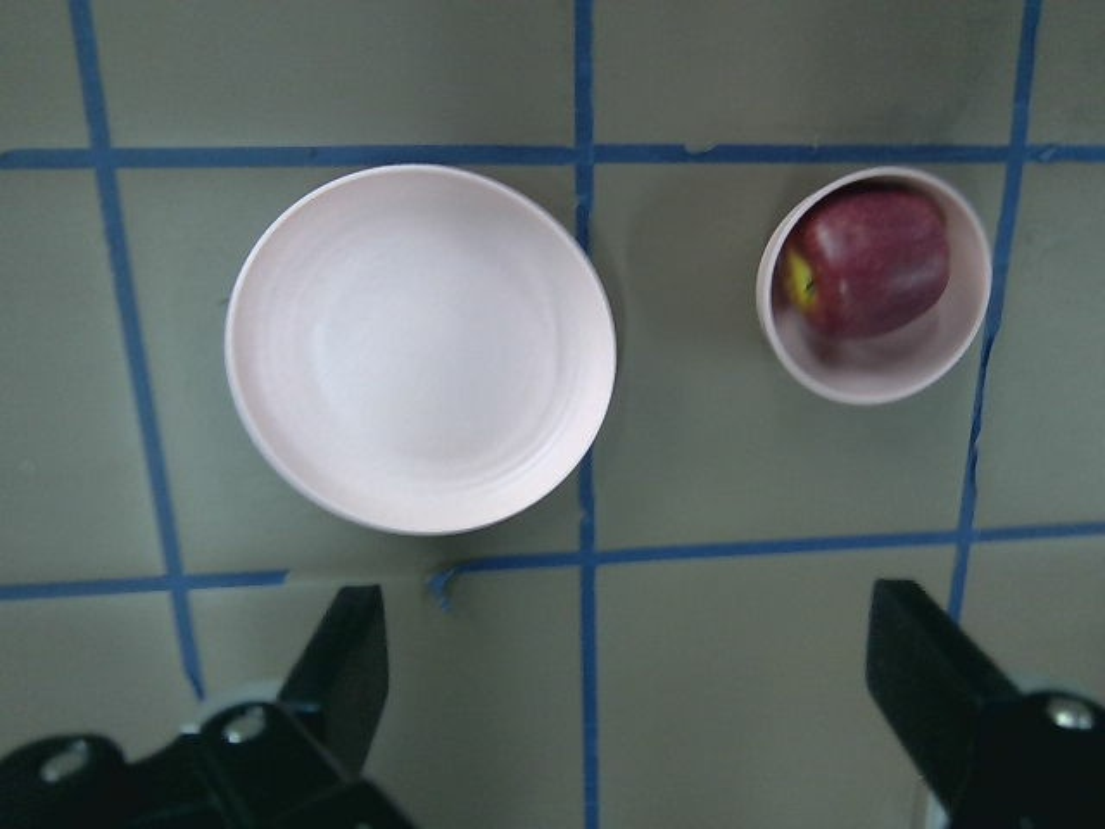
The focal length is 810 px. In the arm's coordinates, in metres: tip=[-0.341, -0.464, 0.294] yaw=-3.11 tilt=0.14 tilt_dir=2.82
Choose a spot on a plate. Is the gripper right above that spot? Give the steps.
Plate: at (420, 327)
Where the gripper would land: (530, 349)
Error right in the image ≈ -0.059 m
Error up in the image ≈ 0.015 m
Image right, in the arm's axes = (cos(yaw), sin(yaw)) = (cos(-3.11), sin(-3.11)) = (-1.000, -0.032)
Image up, in the arm's axes = (-sin(yaw), cos(yaw)) = (0.032, -1.000)
Move = error right · image right + error up · image up = -0.059 · (-1.000, -0.032) + 0.015 · (0.032, -1.000) = (0.059, -0.013) m
Goal = tip + move = (-0.341, -0.464) + (0.059, -0.013) = (-0.282, -0.477) m
Distance to move = √(0.059² + (-0.013)²) = 0.060 m
Lined up (within 0.02 m)? 0.060 ≥ 0.02, so no
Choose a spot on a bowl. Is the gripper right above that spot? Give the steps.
Bowl: at (888, 367)
Where the gripper would land: (530, 349)
Error right in the image ≈ 0.194 m
Error up in the image ≈ -0.013 m
Image right, in the arm's axes = (cos(yaw), sin(yaw)) = (cos(-3.11), sin(-3.11)) = (-1.000, -0.032)
Image up, in the arm's axes = (-sin(yaw), cos(yaw)) = (0.032, -1.000)
Move = error right · image right + error up · image up = 0.194 · (-1.000, -0.032) + (-0.013) · (0.032, -1.000) = (-0.194, 0.007) m
Goal = tip + move = (-0.341, -0.464) + (-0.194, 0.007) = (-0.535, -0.457) m
Distance to move = √((-0.194)² + 0.007²) = 0.194 m
Lined up (within 0.02 m)? 0.194 ≥ 0.02, so no
